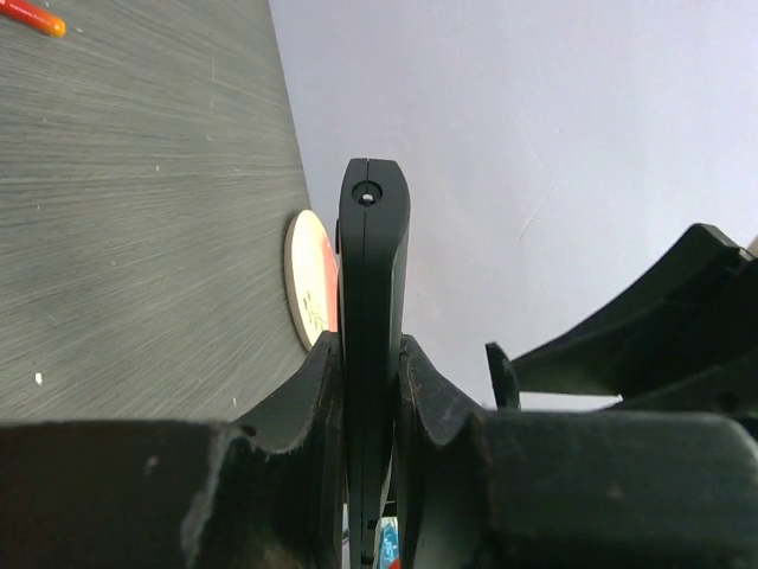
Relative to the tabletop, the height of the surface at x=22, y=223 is 0 millimetres.
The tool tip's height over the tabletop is 166 millimetres.
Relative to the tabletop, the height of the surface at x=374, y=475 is 168 millimetres.
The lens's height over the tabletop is 196 millimetres.
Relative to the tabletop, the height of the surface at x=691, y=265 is 300 millimetres.
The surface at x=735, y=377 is 293 millimetres above the tabletop.
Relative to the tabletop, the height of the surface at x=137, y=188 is 0 millimetres.
